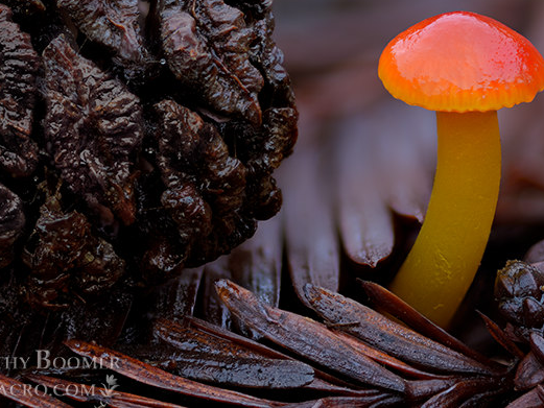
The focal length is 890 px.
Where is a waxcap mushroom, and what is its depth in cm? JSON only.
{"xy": [466, 143], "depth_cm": 4.1}
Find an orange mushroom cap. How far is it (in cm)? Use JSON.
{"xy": [462, 64], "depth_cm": 3.7}
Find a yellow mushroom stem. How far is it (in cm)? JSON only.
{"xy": [453, 215], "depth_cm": 4.2}
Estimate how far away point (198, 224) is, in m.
0.038
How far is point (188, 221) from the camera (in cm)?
3.8
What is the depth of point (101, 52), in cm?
3.7
